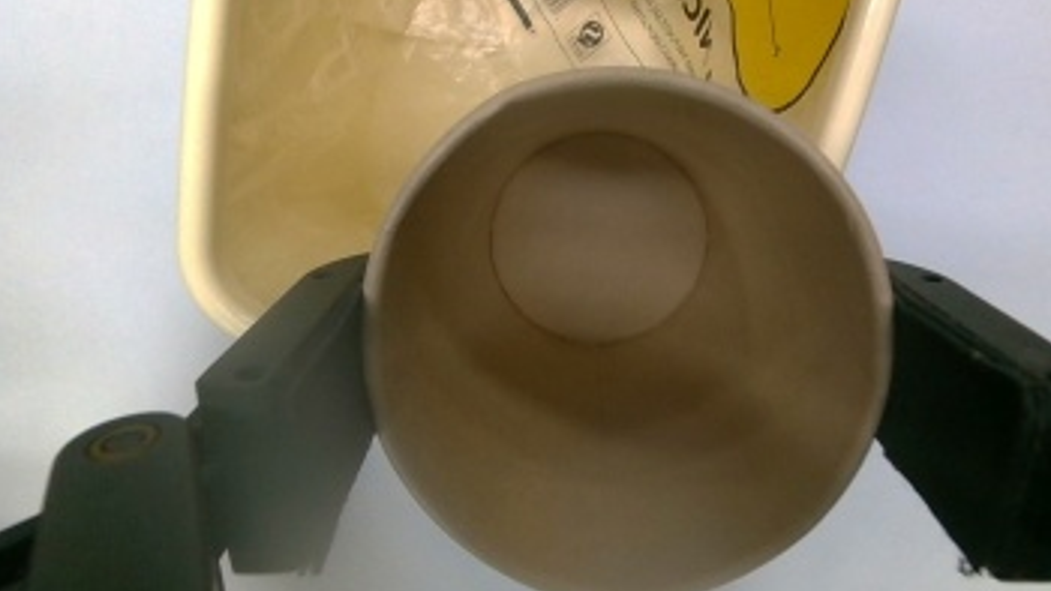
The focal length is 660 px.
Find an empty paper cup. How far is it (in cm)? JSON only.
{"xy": [629, 331], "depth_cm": 16.5}
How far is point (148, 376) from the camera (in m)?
0.32
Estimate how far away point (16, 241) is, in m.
0.31
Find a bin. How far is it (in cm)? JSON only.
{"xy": [235, 121], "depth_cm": 16.9}
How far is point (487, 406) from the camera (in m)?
0.12
